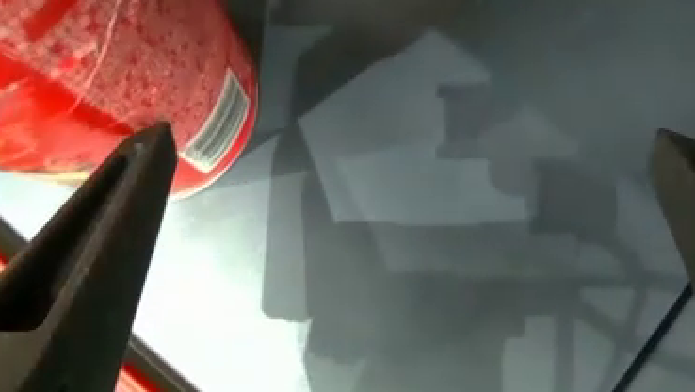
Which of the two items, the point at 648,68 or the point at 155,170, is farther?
the point at 648,68

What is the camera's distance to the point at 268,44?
211 mm

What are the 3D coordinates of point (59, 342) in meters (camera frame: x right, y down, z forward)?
(-0.034, 0.017, 0.076)

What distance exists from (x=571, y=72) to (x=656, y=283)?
0.076 meters

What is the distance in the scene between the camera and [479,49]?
0.694 ft

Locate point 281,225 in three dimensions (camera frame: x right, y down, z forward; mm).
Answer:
(-21, 9, 203)

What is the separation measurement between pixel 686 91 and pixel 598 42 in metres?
0.035

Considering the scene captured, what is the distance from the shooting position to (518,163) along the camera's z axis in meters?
0.206

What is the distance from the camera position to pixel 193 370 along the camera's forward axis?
198 mm

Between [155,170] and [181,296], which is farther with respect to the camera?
[181,296]

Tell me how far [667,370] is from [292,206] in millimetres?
132

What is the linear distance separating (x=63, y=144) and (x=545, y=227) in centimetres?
14.8

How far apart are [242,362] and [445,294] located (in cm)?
6.7

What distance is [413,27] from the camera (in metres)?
0.213

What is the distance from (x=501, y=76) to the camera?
0.690ft

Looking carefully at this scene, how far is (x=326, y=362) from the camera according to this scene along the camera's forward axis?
0.197 m

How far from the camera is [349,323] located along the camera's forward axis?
0.199m

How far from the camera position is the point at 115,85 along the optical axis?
10.9 centimetres

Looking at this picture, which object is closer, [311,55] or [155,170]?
[155,170]

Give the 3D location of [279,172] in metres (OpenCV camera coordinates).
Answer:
(-0.022, -0.008, 0.205)
